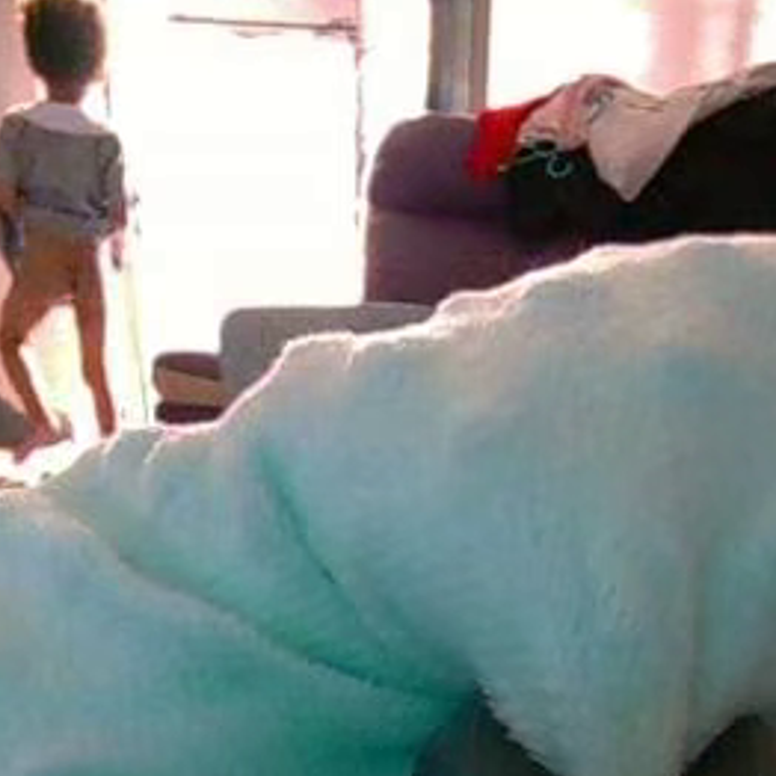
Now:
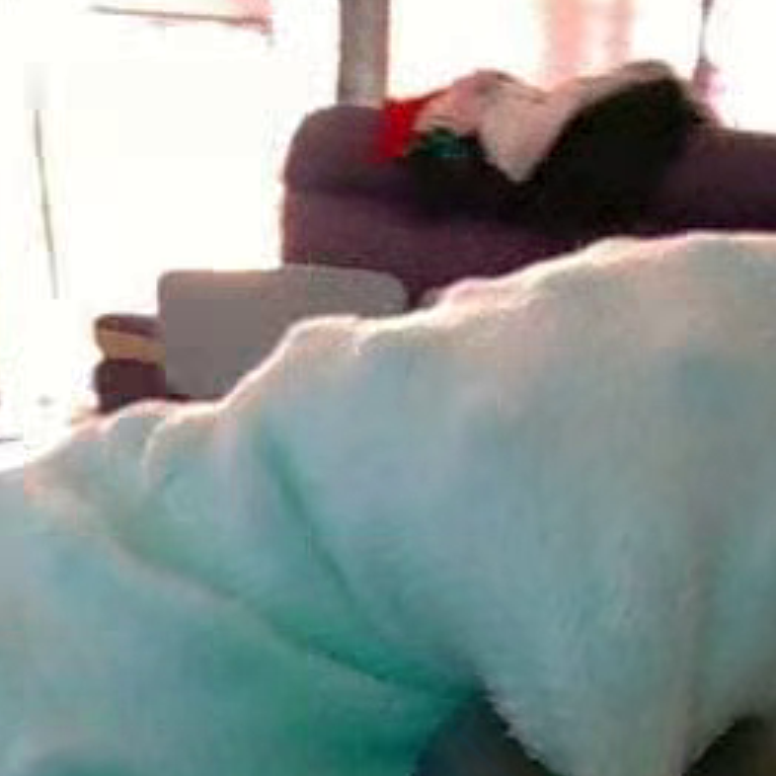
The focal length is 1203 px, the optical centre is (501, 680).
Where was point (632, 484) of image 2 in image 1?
moved
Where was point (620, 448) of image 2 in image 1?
moved
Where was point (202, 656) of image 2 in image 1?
moved
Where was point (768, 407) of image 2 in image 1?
moved
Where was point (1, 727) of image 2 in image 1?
moved
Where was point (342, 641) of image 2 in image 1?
moved
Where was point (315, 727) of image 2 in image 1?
moved
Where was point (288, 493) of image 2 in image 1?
moved
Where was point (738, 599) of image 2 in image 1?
moved
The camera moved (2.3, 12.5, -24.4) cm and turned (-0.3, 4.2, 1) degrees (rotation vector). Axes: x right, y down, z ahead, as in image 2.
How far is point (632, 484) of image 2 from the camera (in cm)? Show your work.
Match in image 1: it moved, so can't triangulate
Estimated depth ≈ 8.7 cm
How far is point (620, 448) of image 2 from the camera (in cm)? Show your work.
Match in image 1: it moved, so can't triangulate
Estimated depth ≈ 9.0 cm
